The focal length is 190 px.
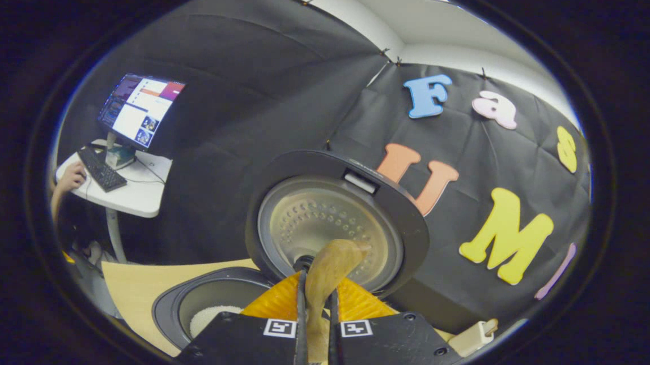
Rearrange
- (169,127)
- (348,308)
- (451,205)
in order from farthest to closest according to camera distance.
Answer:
(169,127) > (451,205) > (348,308)

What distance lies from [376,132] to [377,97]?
0.265 metres

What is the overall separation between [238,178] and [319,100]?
573 mm

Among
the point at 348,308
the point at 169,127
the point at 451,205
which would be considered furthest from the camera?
the point at 169,127

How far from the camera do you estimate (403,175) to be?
70.8 centimetres

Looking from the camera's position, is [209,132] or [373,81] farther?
[373,81]

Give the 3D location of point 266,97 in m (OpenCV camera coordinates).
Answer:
(-0.268, -0.476, 0.782)

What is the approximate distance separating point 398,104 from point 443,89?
0.989ft

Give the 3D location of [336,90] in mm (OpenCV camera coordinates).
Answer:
(64, -529, 841)

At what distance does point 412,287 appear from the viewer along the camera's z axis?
1.688ft

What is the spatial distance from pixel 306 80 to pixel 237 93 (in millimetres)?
348

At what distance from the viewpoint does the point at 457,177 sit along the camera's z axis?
0.577 meters

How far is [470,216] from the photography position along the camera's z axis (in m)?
0.495

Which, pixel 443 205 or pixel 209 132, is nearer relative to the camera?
pixel 443 205

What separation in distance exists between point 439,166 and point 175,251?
4.869ft

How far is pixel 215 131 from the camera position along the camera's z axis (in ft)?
2.584

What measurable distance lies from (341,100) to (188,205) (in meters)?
1.015

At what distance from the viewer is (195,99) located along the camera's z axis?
0.761 metres

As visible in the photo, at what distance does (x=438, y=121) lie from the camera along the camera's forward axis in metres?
0.698

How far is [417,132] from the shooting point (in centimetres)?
74.3

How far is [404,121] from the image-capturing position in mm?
798

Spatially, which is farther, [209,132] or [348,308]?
[209,132]

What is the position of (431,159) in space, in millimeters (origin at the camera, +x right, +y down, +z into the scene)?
(427, -116, 662)
